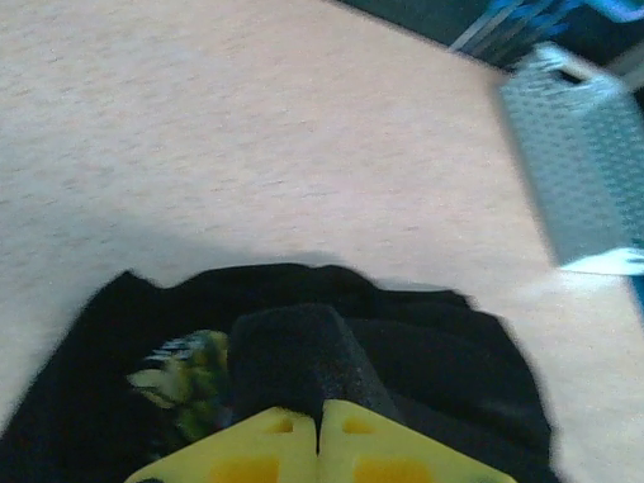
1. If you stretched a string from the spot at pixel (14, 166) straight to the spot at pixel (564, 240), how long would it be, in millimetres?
555
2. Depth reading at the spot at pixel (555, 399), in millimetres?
486
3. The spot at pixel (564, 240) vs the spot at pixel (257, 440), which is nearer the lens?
spot at pixel (257, 440)
